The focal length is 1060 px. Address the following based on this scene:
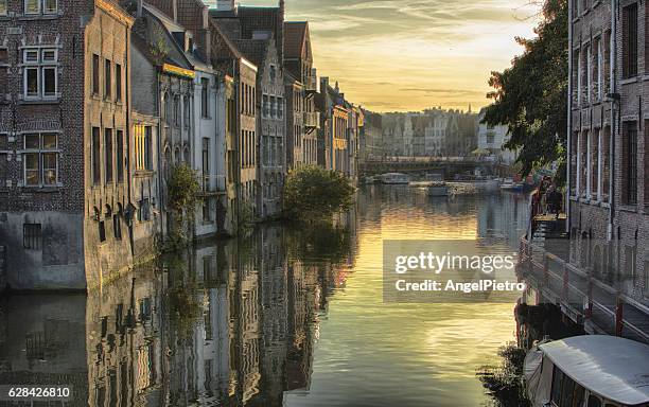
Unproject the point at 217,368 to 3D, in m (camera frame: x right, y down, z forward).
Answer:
(-2.41, 3.73, 23.95)

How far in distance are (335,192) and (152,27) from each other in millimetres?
21085

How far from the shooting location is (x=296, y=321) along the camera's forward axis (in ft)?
101

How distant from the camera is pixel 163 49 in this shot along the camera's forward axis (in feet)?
168

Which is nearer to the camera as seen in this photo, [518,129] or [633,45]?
[633,45]

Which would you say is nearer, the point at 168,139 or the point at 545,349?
the point at 545,349

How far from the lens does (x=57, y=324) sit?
29188 mm

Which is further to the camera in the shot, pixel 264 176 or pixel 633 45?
pixel 264 176

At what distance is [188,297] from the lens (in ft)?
116

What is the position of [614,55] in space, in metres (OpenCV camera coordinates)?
(8.01, -4.09, 29.27)

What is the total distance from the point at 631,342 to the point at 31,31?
81.2ft

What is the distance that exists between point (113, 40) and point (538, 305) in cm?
1903

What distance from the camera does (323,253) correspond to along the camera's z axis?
168 feet

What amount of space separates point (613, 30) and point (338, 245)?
28.8m

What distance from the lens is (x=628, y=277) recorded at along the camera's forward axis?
27.9 meters

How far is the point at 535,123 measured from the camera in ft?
166

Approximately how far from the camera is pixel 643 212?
2648 cm

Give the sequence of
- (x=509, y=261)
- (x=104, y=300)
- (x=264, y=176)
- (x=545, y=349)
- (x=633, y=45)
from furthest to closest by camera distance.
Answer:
(x=264, y=176) > (x=509, y=261) > (x=104, y=300) > (x=633, y=45) > (x=545, y=349)

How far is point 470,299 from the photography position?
35.3 meters

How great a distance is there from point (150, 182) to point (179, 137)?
6.65 meters

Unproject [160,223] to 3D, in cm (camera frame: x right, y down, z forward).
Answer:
(-741, 89, 4791)

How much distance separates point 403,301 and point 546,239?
5.12m

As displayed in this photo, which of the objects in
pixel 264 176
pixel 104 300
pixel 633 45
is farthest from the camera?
pixel 264 176
